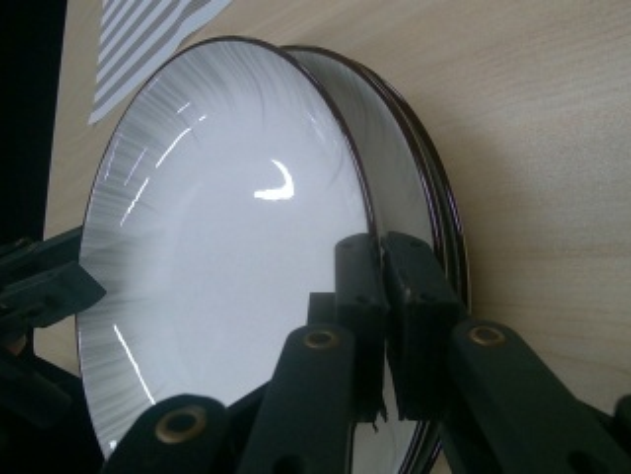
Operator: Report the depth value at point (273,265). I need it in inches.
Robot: 7.8 inches.
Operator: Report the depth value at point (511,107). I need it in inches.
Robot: 5.2 inches.
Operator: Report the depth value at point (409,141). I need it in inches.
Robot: 4.8 inches.
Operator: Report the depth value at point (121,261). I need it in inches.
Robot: 9.3 inches.
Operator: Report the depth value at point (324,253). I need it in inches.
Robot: 7.0 inches.
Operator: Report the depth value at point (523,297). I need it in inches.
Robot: 5.0 inches.
